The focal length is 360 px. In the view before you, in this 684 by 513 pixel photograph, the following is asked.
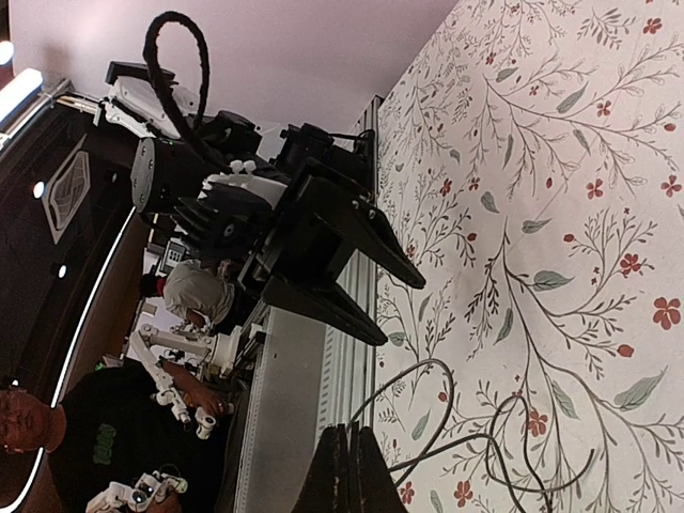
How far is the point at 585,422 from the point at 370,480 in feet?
0.499

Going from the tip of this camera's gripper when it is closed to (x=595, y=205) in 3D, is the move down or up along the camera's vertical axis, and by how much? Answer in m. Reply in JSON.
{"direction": "up", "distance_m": 0.082}

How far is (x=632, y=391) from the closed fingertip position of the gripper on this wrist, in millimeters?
145

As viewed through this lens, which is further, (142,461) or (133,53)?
(142,461)

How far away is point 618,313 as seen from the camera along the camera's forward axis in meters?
0.154

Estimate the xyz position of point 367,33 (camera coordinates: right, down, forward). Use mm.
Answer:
(44, -409, 591)

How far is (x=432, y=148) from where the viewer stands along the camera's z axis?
41.1 centimetres

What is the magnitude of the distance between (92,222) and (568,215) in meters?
3.135

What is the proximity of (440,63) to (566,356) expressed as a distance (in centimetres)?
44.1

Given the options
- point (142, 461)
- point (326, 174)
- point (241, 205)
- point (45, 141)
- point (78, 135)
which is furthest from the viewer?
point (78, 135)

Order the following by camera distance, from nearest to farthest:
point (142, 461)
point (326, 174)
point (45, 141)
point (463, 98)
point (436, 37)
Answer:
point (326, 174) < point (463, 98) < point (436, 37) < point (142, 461) < point (45, 141)

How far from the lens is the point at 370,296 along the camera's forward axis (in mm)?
432

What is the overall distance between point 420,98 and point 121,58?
61.4 centimetres

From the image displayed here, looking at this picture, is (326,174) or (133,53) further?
(133,53)

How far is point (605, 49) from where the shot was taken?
19.6 centimetres

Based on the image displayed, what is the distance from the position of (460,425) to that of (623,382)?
0.406 feet

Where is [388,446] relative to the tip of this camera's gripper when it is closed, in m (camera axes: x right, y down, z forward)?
(0.039, 0.119, 0.200)

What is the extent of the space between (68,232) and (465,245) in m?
2.926

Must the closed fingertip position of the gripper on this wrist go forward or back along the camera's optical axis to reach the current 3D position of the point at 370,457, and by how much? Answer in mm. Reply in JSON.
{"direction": "back", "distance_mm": 20}

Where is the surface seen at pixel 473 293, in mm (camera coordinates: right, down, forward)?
(101, 30, 270)

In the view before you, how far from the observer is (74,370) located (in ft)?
6.733

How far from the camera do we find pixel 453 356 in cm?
26.6

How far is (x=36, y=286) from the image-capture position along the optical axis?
6.597ft

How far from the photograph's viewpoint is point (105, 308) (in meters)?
2.354

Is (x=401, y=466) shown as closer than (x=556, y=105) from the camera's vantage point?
No

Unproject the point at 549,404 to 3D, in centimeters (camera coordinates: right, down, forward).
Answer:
(11.8, 8.6, 17.3)

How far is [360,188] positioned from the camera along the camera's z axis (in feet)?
0.847
